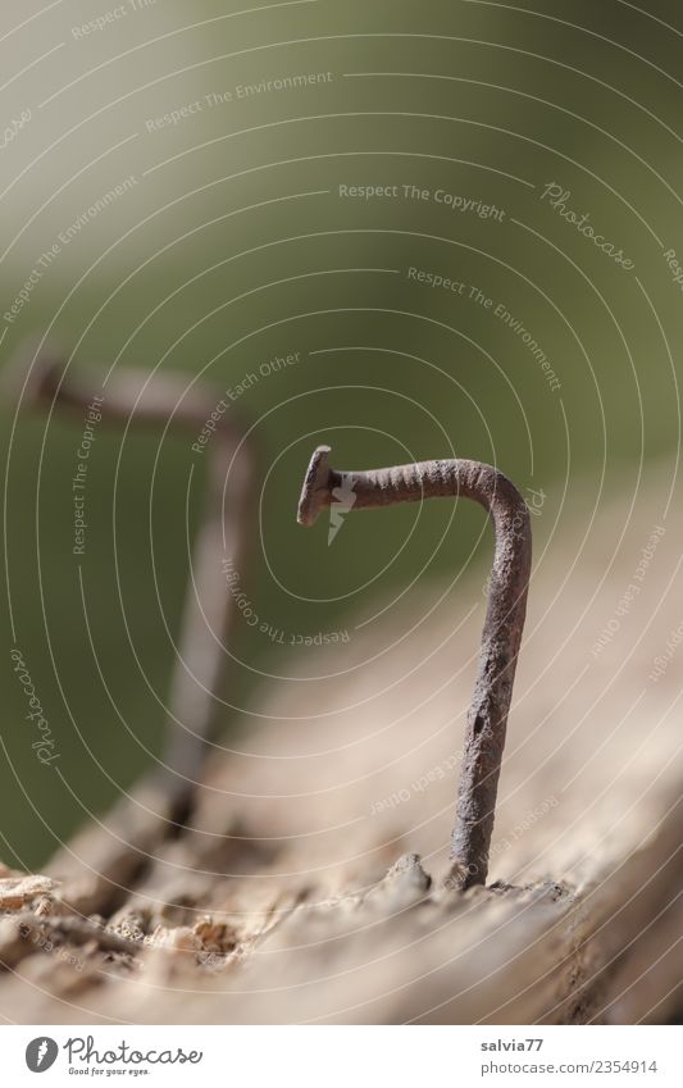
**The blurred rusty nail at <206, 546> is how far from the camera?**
About 15.0 cm

